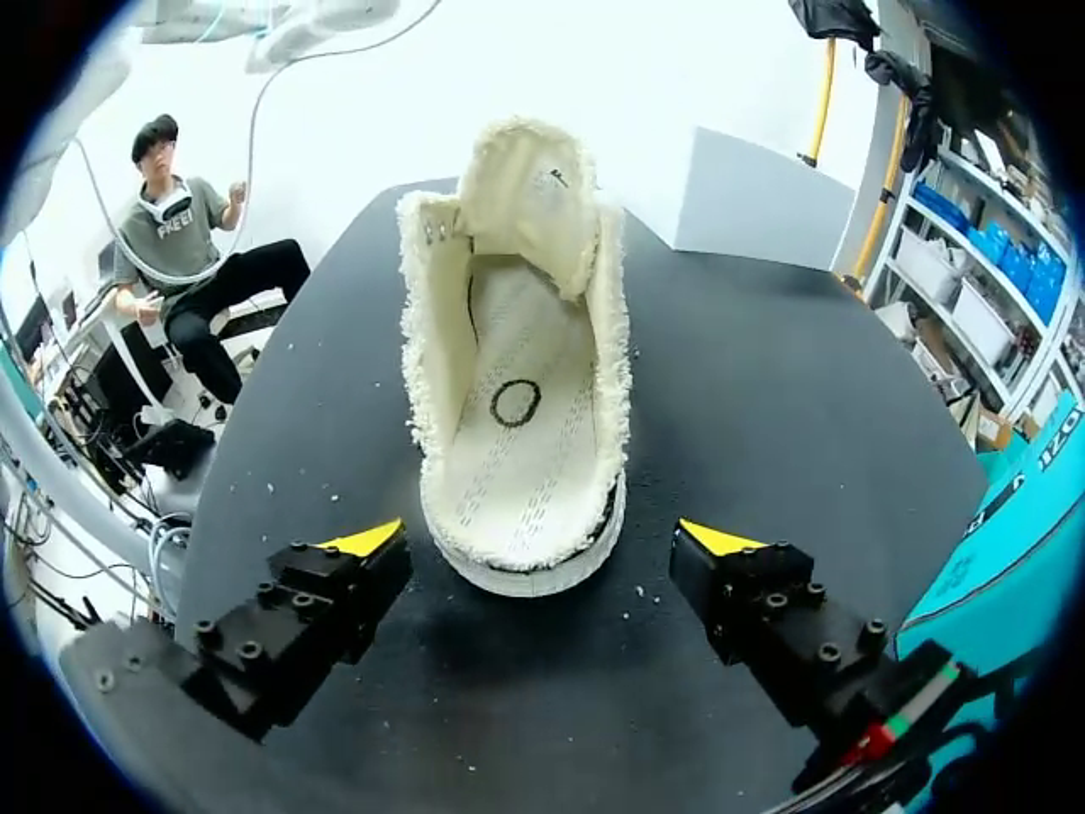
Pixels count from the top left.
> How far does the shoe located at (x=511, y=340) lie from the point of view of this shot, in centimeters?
Roughly 20.6cm.
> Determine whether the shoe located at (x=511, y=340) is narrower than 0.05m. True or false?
False
